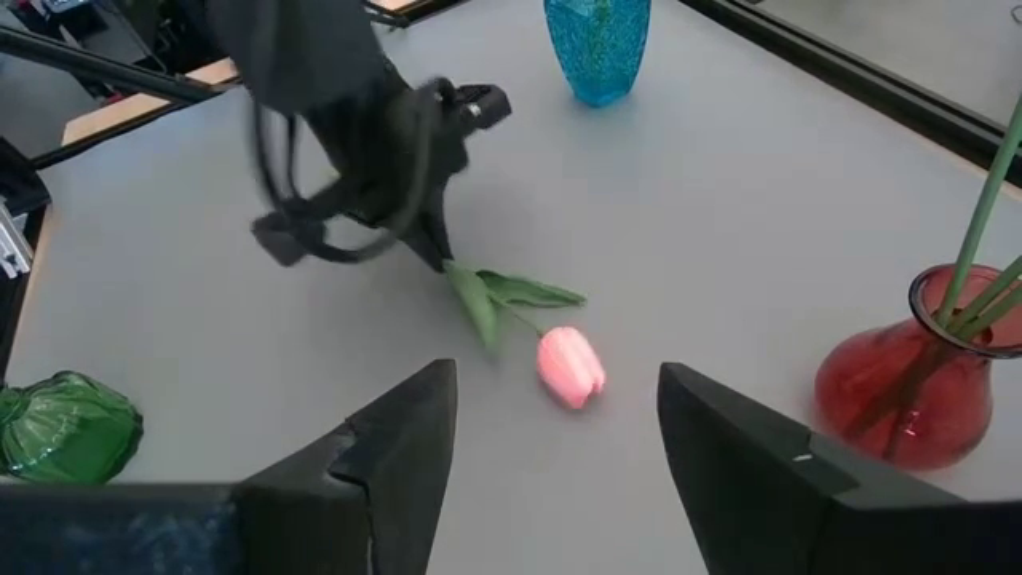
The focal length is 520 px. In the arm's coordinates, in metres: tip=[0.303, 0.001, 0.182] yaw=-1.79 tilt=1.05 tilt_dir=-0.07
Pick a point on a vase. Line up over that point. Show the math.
Vase: pixel (903, 377)
Going straight down, the gripper lands at: (632, 558)
Gap right in the image ≈ 0.130 m
Gap up in the image ≈ 0.058 m
Image right, in the arm's axes = (cos(yaw), sin(yaw)) = (cos(-1.79), sin(-1.79)) = (-0.217, -0.976)
Image up, in the arm's axes = (-sin(yaw), cos(yaw)) = (0.976, -0.217)
Move = gap right · image right + gap up · image up = 0.130 · (-0.217, -0.976) + 0.058 · (0.976, -0.217) = (0.028, -0.139) m
Target = tip + move = (0.303, 0.001) + (0.028, -0.139) = (0.331, -0.138) m
Length of the move = √(0.028² + (-0.139)²) = 0.142 m
Already lined up (within 0.02 m)? 0.142 ≥ 0.02, so no
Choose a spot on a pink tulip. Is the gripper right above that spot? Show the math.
Pink tulip: pixel (572, 374)
Going straight down, the gripper lands at: (632, 558)
Gap right in the image ≈ -0.019 m
Gap up in the image ≈ 0.092 m
Image right, in the arm's axes = (cos(yaw), sin(yaw)) = (cos(-1.79), sin(-1.79)) = (-0.217, -0.976)
Image up, in the arm's axes = (-sin(yaw), cos(yaw)) = (0.976, -0.217)
Move = gap right · image right + gap up · image up = -0.019 · (-0.217, -0.976) + 0.092 · (0.976, -0.217) = (0.094, -0.001) m
Target = tip + move = (0.303, 0.001) + (0.094, -0.001) = (0.397, 0.000) m
Length of the move = √(0.094² + (-0.001)²) = 0.094 m
Lined up (within 0.02 m)? 0.094 ≥ 0.02, so no
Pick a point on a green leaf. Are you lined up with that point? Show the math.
Green leaf: pixel (463, 278)
Going straight down, the gripper lands at: (632, 558)
Gap right in the image ≈ -0.093 m
Gap up in the image ≈ 0.181 m
Image right, in the arm's axes = (cos(yaw), sin(yaw)) = (cos(-1.79), sin(-1.79)) = (-0.217, -0.976)
Image up, in the arm's axes = (-sin(yaw), cos(yaw)) = (0.976, -0.217)
Move = gap right · image right + gap up · image up = -0.093 · (-0.217, -0.976) + 0.181 · (0.976, -0.217) = (0.197, 0.051) m
Target = tip + move = (0.303, 0.001) + (0.197, 0.051) = (0.500, 0.052) m
Length of the move = √(0.197² + 0.051²) = 0.203 m
Lined up (within 0.02 m)? 0.203 ≥ 0.02, so no
